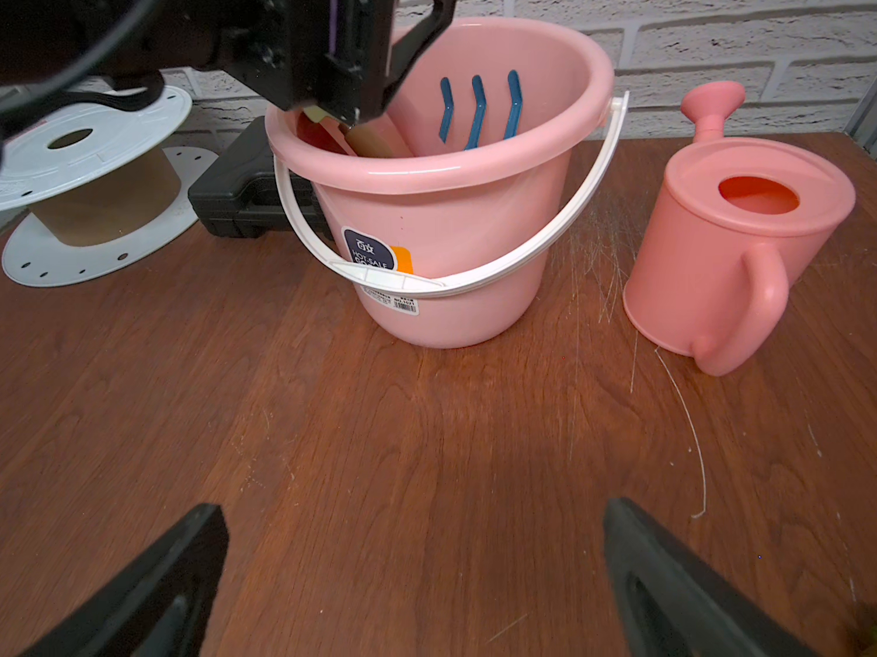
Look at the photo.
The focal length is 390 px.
how far do my fingers have to go to hit the pink watering can at (735, 241), each way
Measure in inches. Digits only. Count right and down and forward as positive.
[7.0, -0.7, 6.0]
how far forward along the approach axis is the pink bucket at (449, 160) relative to the finger tips
Measure in inches. Digits only.
4.8
In this wrist-cam shot, is the pink bucket at (449, 160) on the left or the right side of the fingers?
right
camera image wise should i go up or down to be aiming at the pink bucket at (449, 160)
up
